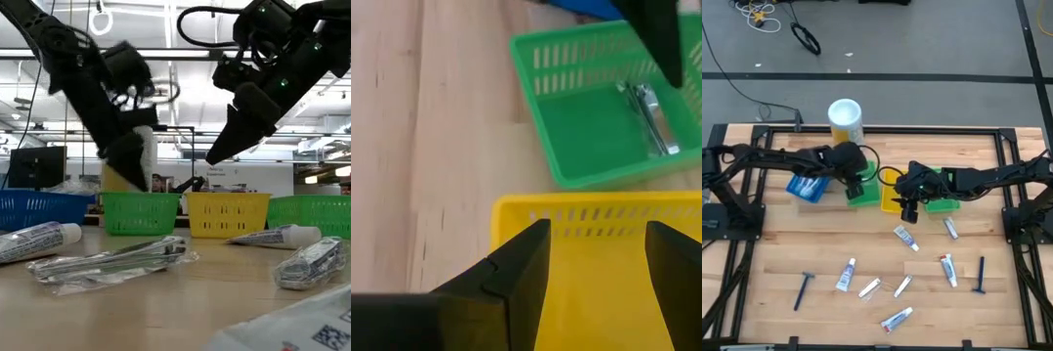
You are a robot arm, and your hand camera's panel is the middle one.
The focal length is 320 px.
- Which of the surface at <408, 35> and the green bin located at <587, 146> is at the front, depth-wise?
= green bin located at <587, 146>
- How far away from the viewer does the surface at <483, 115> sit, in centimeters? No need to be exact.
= 25
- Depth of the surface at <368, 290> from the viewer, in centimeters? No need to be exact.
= 20
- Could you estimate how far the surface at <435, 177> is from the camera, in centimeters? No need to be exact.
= 23
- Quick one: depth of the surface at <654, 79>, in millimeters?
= 254
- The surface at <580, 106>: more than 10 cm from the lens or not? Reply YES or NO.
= YES
